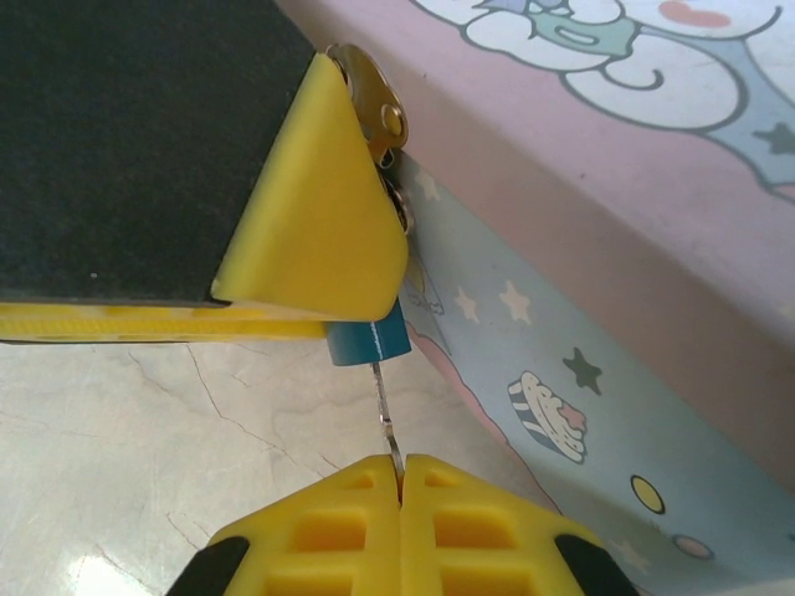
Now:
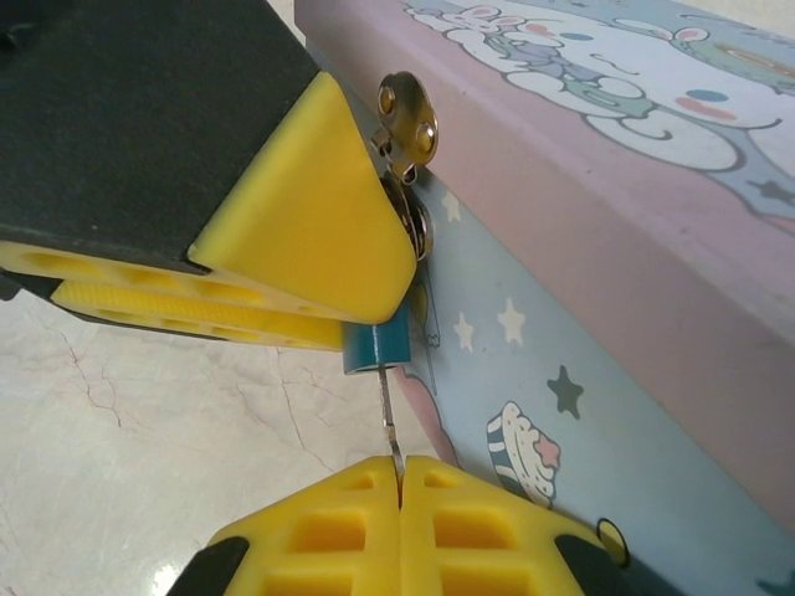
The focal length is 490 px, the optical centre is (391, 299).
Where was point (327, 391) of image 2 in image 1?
[242, 347]
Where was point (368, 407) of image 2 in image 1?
[292, 360]
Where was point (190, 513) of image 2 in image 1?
[84, 511]
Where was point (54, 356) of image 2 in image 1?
out of view
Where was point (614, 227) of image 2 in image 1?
moved
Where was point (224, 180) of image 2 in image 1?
moved
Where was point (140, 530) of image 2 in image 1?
[19, 543]
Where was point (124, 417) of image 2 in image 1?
out of view
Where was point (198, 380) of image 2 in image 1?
[78, 351]
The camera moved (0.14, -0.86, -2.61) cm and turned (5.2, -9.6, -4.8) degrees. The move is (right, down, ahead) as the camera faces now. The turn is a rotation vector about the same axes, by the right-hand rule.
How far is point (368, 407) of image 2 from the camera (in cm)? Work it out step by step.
In image 1: (292, 360)
Lens distortion: small
With the camera's turn undone = (292, 360) rotated by (-5.2, 9.6, 4.8) degrees = (368, 399)
Shift in y = 399 - 407 = -8 px, too small to triangulate
Depth ≈ 18.7 cm
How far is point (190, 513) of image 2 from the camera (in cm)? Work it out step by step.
In image 1: (84, 511)
Lens distortion: small
With the camera's turn undone = (84, 511) rotated by (-5.2, 9.6, 4.8) degrees = (162, 522)
Shift in x = 162 - 190 = -28 px
Pixels from centre = 162 - 391 = -229 px
Depth = (focal length · move right - pixels from centre · move ahead) / shift = (490 · 0.14 - (-229) · (-2.61)) / (-28) = (68.6 - 597.69) / (-28) = -529.09 / (-28) = 18.9 cm
